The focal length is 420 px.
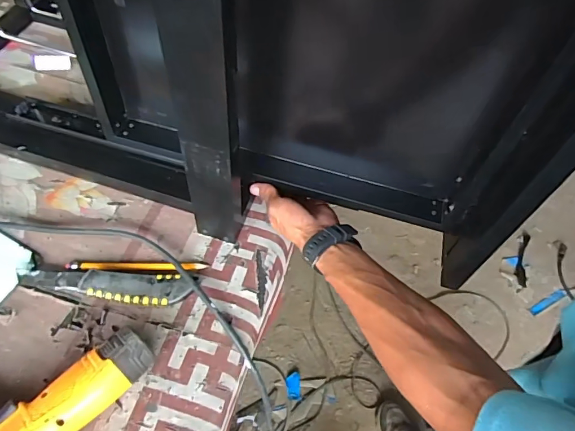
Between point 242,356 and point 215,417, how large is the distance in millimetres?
65

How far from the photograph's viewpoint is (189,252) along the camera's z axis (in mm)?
519

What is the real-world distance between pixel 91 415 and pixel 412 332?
11.75 inches

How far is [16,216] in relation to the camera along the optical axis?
521mm

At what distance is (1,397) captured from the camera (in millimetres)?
409

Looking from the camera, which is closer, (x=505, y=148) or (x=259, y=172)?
(x=505, y=148)

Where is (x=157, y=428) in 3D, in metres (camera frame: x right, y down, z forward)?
(-0.125, 0.205, 0.409)

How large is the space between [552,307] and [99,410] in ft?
4.502

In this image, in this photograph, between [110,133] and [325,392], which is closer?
[110,133]

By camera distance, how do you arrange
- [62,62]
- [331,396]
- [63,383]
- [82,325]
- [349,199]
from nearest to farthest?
[63,383] < [82,325] < [349,199] < [62,62] < [331,396]

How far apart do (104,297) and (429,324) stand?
33.8 cm

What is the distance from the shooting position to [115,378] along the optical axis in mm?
397

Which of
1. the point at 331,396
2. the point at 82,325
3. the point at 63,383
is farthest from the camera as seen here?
the point at 331,396

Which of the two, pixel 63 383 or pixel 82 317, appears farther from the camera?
pixel 82 317

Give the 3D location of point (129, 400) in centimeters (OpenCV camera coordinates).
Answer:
(-15.8, 18.4, 42.3)

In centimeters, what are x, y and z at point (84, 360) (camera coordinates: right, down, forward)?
(-19.0, 13.6, 39.7)

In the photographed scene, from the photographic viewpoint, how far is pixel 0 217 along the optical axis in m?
0.515

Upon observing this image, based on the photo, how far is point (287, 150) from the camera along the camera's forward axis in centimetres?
54.9

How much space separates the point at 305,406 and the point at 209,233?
77.6 cm

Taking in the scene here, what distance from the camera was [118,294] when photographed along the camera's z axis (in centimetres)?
46.3

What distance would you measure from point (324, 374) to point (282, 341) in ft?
0.481

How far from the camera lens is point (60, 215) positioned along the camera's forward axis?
0.530 m

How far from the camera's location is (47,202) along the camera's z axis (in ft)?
1.766
